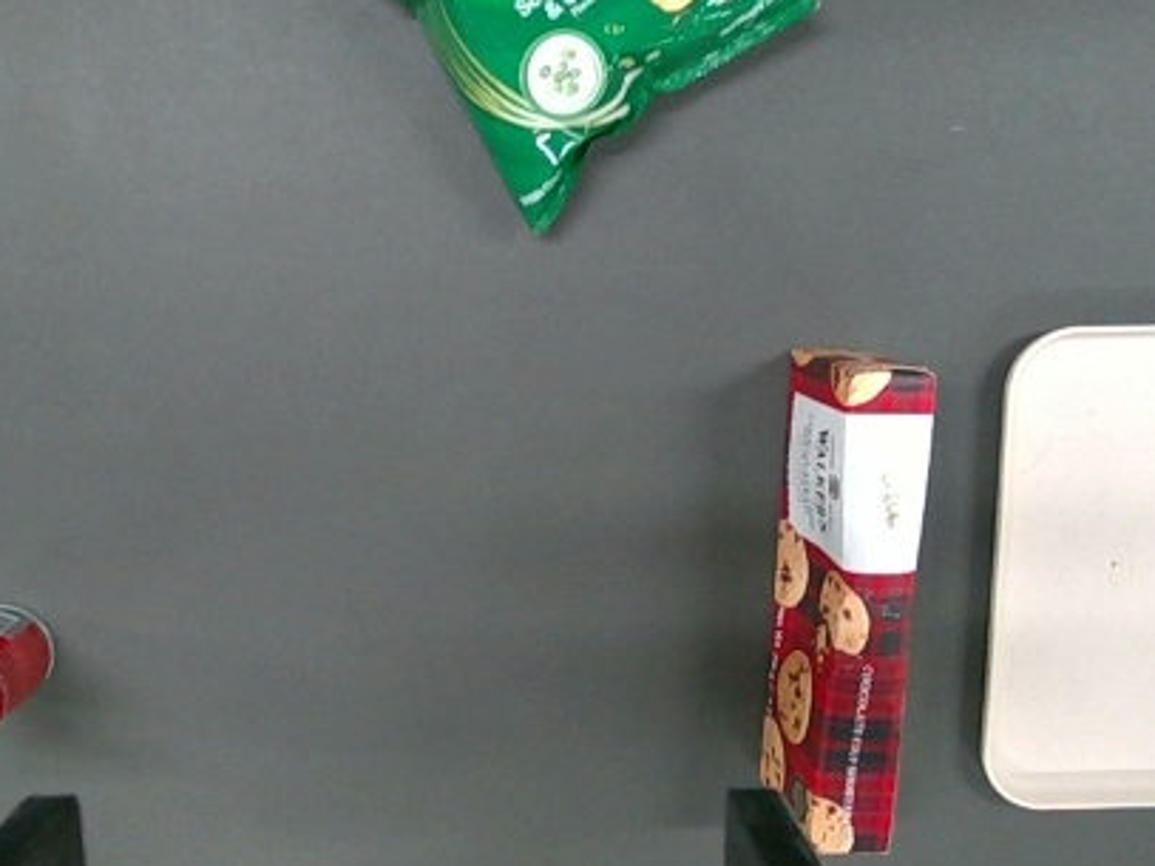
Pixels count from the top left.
### The red cookie box at pixel [861, 413]: how long?
(a) 18.8 inches
(b) 9.4 inches
b

### Give me the depth of the red cookie box at pixel [861, 413].
(a) 5.8 inches
(b) 19.1 inches
(c) 10.5 inches
(d) 34.8 inches
b

